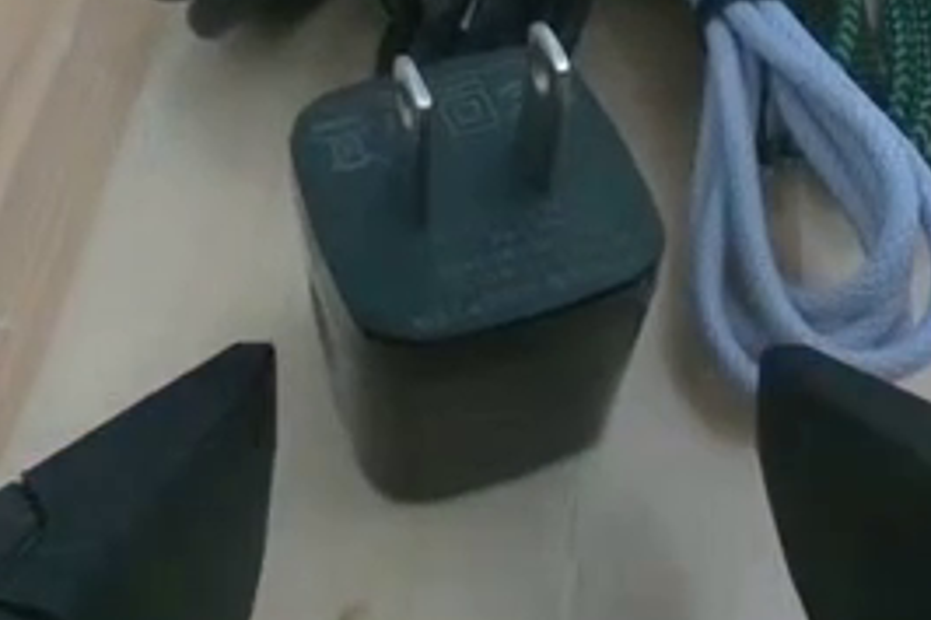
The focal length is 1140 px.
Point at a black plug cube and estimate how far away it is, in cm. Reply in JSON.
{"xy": [484, 232], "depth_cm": 10.7}
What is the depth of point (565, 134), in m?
0.11
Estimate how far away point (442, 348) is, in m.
0.10
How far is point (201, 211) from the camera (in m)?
0.15
